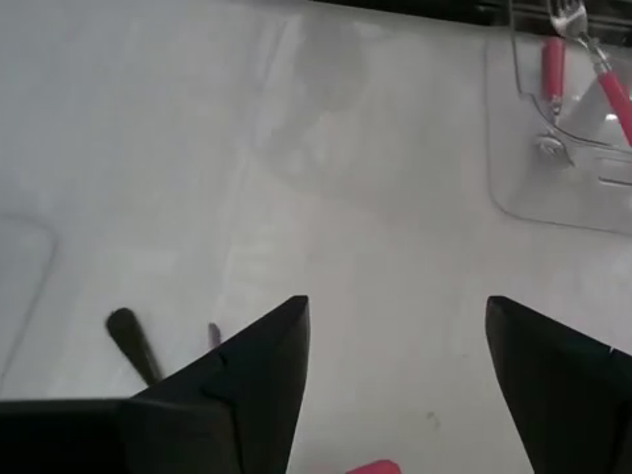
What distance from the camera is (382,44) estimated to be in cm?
43.9

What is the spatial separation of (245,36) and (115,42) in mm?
110

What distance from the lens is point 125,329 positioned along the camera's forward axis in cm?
26.6

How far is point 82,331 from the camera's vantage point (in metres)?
0.263

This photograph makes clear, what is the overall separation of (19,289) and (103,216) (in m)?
0.063

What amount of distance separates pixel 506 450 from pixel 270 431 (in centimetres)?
26.3

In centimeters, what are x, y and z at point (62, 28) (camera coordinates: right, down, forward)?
(-20.5, -17.0, 36.7)

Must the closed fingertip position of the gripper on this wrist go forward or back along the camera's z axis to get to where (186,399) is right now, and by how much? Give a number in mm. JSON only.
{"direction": "back", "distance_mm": 48}

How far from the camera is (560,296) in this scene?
33.8 cm

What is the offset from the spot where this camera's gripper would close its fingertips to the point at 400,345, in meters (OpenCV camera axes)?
(0.039, 0.056, 0.186)

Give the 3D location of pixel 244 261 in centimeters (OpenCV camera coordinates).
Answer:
(-4.9, 1.7, 30.2)

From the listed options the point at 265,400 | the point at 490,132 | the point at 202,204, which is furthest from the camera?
the point at 490,132

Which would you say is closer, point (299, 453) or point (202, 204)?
point (299, 453)

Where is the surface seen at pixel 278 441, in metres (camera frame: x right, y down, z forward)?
(-0.007, 0.038, 0.080)

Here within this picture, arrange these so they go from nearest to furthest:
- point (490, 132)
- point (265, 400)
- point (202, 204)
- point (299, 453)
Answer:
point (265, 400)
point (299, 453)
point (202, 204)
point (490, 132)

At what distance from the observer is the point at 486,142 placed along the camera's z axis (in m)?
0.403

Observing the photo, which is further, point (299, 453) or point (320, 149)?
point (320, 149)

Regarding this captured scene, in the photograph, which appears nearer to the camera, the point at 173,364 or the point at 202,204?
the point at 173,364

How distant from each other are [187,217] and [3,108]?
0.152 metres

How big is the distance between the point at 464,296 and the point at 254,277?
15.9 centimetres

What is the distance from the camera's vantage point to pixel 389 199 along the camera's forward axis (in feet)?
1.148

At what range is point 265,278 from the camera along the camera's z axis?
299 millimetres

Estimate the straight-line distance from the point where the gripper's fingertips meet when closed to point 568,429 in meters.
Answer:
0.047

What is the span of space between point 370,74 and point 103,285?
298mm

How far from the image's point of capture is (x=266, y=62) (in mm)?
395

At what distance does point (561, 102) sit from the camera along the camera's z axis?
1.326ft

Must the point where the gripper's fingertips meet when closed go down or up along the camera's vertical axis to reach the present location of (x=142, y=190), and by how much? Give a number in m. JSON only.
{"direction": "up", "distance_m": 0.053}
